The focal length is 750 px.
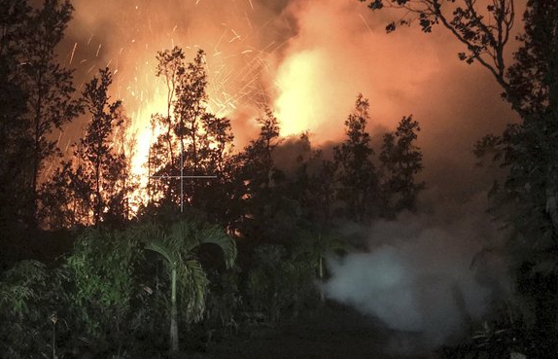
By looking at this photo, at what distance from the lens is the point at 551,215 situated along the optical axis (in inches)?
337

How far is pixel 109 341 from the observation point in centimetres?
1329

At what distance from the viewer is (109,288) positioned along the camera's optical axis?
13.6 m

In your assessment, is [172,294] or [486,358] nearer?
[486,358]

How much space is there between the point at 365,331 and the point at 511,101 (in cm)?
802

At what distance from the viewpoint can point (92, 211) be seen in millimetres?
32327

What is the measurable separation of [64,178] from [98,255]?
19516 mm

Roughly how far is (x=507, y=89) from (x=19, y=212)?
34.6 ft

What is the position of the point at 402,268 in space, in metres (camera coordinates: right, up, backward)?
(4.02, -2.89, -24.44)

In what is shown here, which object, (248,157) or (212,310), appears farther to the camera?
(248,157)

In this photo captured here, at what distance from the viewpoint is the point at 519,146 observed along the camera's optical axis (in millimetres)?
9363

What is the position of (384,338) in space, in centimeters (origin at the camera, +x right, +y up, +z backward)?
(259, -389, -1833)

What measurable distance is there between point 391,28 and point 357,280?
14142 mm

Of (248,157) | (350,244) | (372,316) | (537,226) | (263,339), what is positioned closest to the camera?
(537,226)

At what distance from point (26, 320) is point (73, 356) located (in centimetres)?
102

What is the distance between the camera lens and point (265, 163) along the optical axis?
127 feet

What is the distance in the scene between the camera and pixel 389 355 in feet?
50.1

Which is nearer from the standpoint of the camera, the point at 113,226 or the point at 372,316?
the point at 113,226

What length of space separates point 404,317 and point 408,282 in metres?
1.60

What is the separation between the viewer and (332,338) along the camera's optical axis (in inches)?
710

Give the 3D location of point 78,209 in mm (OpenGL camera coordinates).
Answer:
(-8855, -1324, -32543)

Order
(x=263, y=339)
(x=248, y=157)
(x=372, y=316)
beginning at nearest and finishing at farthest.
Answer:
(x=263, y=339) → (x=372, y=316) → (x=248, y=157)

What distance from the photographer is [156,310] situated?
15734mm
